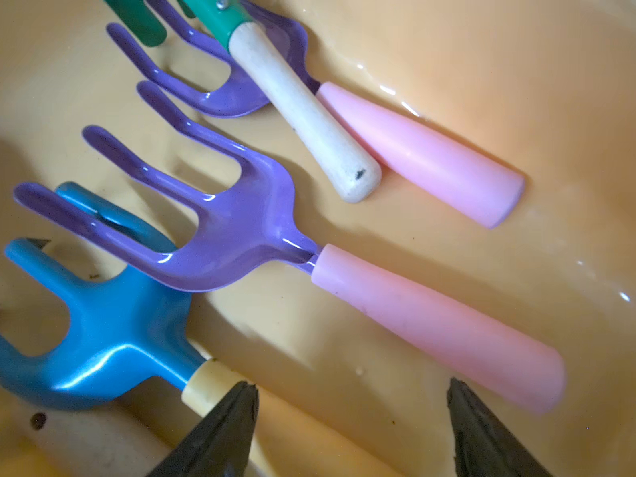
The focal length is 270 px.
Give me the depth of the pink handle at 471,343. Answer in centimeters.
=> Depth: 10.5 cm.
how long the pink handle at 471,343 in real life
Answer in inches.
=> That's around 4.1 in.
